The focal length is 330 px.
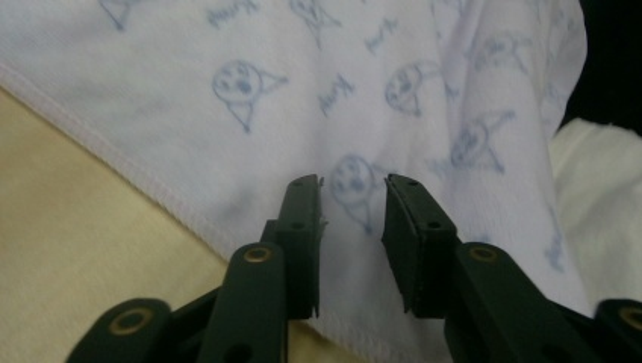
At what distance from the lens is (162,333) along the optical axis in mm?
53

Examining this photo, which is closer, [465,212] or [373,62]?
[465,212]

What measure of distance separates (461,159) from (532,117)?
49mm

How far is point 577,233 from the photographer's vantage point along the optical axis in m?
0.21

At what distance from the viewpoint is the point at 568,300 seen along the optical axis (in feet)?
0.39

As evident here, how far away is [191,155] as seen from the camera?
10.4 cm

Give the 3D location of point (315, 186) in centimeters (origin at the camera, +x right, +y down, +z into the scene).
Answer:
(-0.1, 0.2, 9.7)

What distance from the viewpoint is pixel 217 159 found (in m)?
0.11

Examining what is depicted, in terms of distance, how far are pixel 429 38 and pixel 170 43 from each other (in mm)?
133

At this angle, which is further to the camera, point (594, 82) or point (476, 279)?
point (594, 82)

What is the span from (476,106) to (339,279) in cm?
12.0

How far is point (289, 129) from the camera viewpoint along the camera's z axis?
0.13 m

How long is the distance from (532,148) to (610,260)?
0.310 ft

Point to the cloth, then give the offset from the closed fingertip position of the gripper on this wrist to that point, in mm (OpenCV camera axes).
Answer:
[303,74], offset (-18, -54, 32)

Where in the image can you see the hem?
(114, 155)

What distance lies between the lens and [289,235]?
76 mm

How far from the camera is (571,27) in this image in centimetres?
26.2

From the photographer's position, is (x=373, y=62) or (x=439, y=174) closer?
(x=439, y=174)

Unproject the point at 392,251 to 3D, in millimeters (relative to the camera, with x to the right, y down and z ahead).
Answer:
(22, 21, 96)
